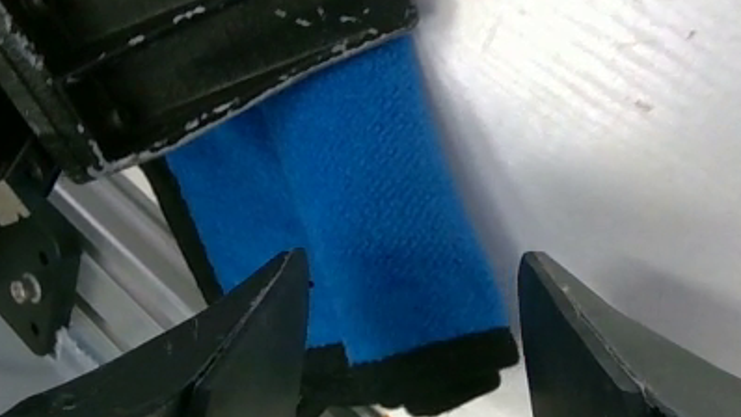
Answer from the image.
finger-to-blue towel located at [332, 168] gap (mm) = 40
